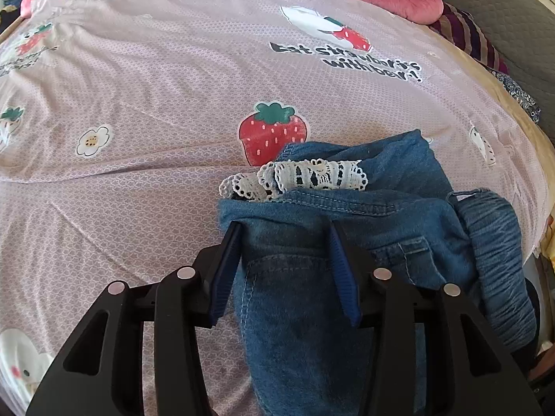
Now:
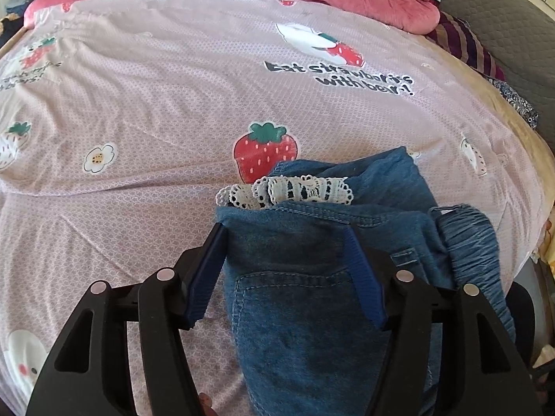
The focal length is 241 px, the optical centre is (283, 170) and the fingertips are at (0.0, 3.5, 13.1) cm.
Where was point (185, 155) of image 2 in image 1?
[186, 136]
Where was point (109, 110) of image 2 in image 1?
[105, 91]
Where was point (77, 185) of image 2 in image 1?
[69, 169]
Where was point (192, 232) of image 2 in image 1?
[194, 219]
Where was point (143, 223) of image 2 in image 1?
[140, 210]
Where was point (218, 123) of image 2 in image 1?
[222, 102]
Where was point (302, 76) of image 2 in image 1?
[309, 58]
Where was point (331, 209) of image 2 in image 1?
[342, 199]
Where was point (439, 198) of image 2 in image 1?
[453, 185]
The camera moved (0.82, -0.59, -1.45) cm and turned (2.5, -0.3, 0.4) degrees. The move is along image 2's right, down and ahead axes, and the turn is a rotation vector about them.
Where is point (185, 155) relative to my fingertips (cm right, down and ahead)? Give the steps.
Same point in image 1: (186, 136)
Lens distortion: small
Corrected for the turn = (186, 136) rotated by (-2.5, 0.3, -0.4) degrees = (188, 147)
Shift in y = 147 − 155 = -8 px, too small to triangulate
Depth by eye ≈ 18.9 cm
Right of the camera ≈ -8.2 cm
Down from the camera ≈ -1.2 cm
From the fingertips = (right, down, depth) − fingertips = (-8.2, -1.2, 18.9) − (0.0, 3.5, 13.1) = (-8.2, -4.7, 5.8) cm
If I closed now, would that point be between the fingertips? no
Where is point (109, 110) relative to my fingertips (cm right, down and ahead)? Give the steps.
Same point in image 1: (105, 91)
Lens distortion: too large to triangulate
Depth by eye ≈ 19.6 cm
Right of the camera ≈ -18.1 cm
Down from the camera ≈ -6.1 cm
From the fingertips = (right, down, depth) − fingertips = (-18.1, -6.1, 19.6) − (0.0, 3.5, 13.1) = (-18.1, -9.6, 6.5) cm
If I closed now, would that point be between the fingertips? no
